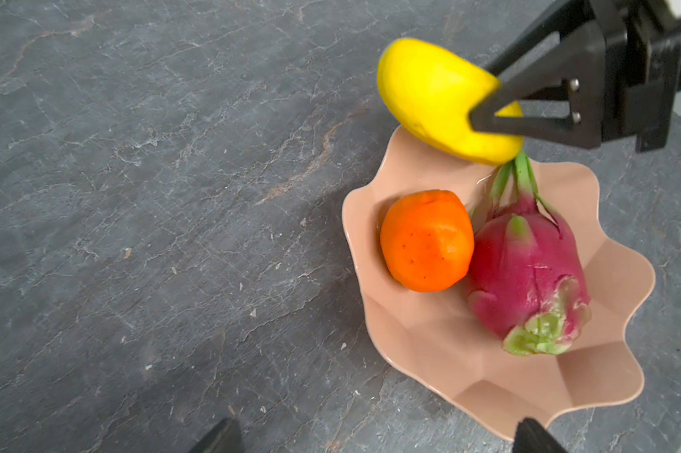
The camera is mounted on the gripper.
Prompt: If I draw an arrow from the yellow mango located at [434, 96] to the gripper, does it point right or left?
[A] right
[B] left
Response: B

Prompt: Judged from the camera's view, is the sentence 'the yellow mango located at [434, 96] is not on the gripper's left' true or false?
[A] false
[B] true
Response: B

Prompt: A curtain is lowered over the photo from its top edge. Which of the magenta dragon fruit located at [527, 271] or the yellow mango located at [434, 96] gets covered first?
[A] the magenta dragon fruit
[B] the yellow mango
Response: B

